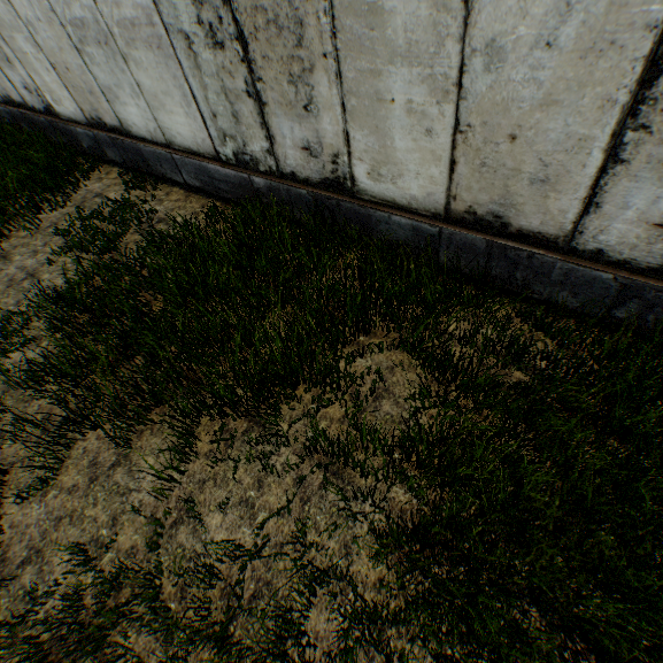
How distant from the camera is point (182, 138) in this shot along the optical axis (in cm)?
581

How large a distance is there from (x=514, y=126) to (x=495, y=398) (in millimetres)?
2395

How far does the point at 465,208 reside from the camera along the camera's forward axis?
381cm

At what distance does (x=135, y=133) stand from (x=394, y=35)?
5.46 m

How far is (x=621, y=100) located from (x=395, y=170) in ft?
6.57

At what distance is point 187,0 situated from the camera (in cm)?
386

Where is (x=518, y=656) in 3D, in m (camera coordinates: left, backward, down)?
(-1.23, -2.44, 2.12)

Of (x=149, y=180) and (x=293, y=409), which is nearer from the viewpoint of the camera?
(x=293, y=409)

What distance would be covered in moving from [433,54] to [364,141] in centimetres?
113

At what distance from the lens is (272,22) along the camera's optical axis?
3.49m

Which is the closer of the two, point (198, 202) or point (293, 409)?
point (293, 409)

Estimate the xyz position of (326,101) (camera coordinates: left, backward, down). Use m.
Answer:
(0.04, -3.81, -2.43)

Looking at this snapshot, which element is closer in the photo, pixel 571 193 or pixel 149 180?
pixel 571 193

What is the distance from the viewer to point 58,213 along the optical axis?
7.20 m

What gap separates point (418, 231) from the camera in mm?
4371

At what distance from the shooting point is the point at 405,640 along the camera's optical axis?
2.77 metres

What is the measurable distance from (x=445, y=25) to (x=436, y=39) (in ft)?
0.37

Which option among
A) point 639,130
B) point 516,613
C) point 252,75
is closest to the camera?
point 639,130

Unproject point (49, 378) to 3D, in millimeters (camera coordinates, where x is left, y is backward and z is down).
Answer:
(3364, -4535, 556)

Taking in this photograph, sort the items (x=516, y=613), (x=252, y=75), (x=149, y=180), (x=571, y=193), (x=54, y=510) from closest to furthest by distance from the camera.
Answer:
1. (x=516, y=613)
2. (x=571, y=193)
3. (x=54, y=510)
4. (x=252, y=75)
5. (x=149, y=180)

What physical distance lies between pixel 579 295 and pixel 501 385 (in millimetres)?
1431

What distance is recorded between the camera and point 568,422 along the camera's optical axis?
3.00 metres

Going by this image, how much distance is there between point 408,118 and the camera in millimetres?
3436
